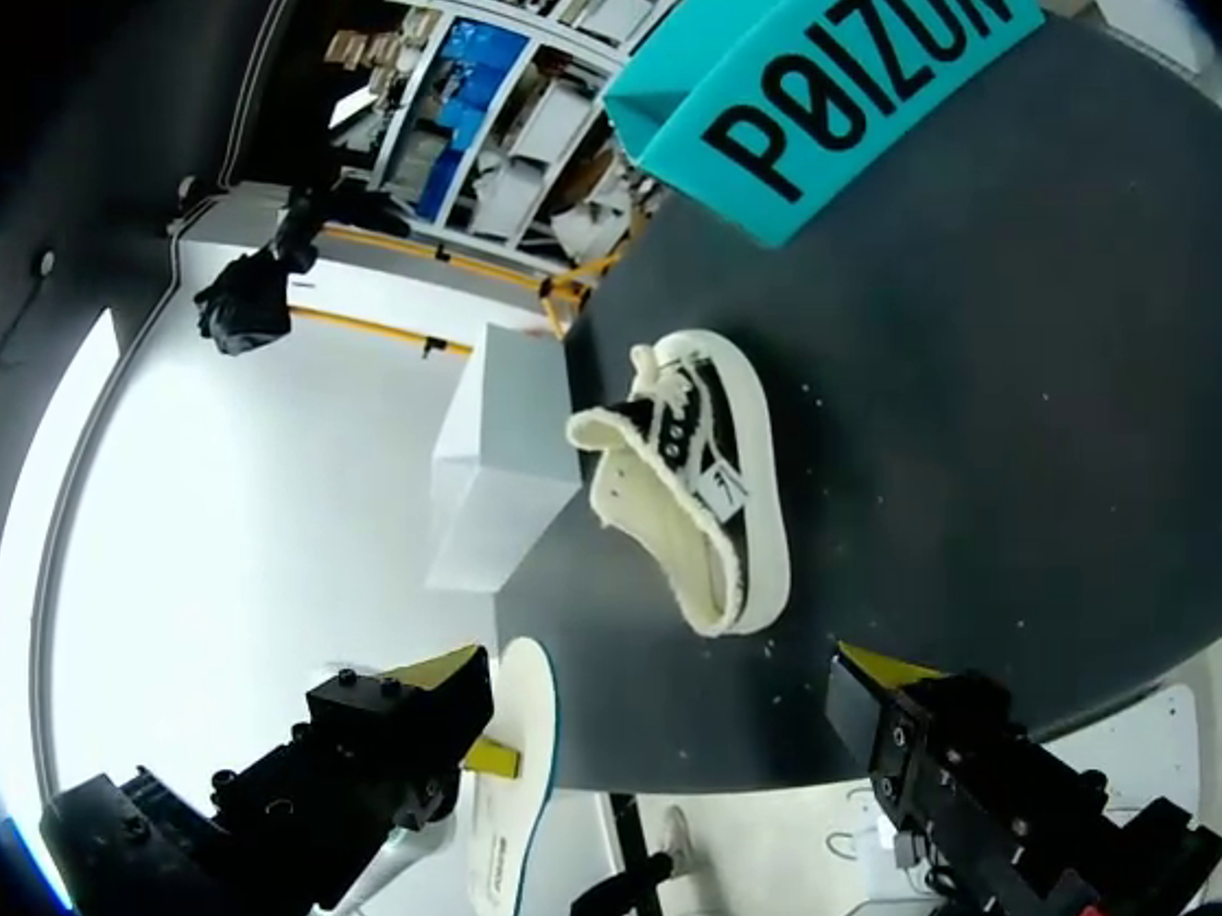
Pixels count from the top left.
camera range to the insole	26 centimeters.
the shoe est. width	14 centimeters.
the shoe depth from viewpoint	31 centimeters.
